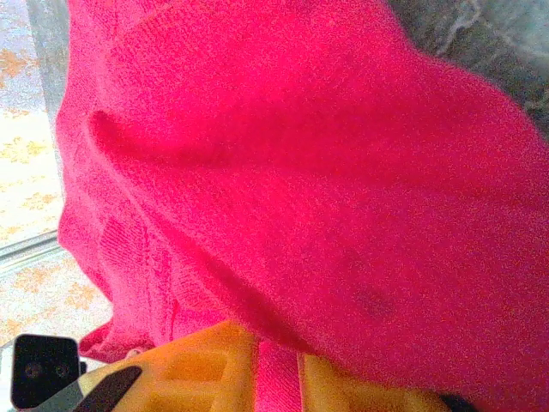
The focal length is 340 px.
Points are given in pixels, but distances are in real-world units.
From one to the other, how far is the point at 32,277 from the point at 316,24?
0.749m

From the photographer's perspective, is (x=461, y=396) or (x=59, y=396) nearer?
(x=461, y=396)

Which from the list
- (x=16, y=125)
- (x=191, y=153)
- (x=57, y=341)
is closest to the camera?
(x=191, y=153)

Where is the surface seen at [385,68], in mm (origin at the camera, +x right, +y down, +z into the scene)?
(20, -26, 63)

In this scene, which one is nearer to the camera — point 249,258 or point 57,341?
point 249,258

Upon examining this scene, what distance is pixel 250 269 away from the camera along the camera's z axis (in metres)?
0.068

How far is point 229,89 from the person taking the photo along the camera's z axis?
0.077 meters

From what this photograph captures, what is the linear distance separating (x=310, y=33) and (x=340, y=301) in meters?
0.054

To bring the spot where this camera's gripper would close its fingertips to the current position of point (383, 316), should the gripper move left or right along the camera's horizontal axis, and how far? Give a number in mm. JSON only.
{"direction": "right", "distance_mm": 19}

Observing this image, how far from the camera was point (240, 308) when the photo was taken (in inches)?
2.84

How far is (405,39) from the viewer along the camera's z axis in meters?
0.061

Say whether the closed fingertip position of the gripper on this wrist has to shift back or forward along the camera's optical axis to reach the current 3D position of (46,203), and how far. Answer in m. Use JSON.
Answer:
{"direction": "forward", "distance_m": 0.462}

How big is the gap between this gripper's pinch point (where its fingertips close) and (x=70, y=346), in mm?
196

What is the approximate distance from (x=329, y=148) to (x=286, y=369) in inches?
2.24

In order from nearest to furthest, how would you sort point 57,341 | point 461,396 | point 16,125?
1. point 461,396
2. point 57,341
3. point 16,125

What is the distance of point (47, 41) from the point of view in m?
0.273

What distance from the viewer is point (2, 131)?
1.268 feet

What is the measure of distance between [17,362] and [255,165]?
208 millimetres

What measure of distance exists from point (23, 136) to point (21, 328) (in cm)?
37.6

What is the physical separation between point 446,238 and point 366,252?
1.4 cm

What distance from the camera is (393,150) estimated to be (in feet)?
0.214

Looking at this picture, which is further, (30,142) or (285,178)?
(30,142)

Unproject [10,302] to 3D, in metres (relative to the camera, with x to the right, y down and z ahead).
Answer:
(-0.479, 0.178, 0.595)

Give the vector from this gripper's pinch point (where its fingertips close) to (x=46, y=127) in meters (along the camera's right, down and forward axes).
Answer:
(-0.288, -0.129, 0.320)

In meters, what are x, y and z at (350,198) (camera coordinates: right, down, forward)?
(0.014, -0.001, 0.066)

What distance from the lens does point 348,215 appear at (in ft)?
0.215

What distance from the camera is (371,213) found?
0.064 metres
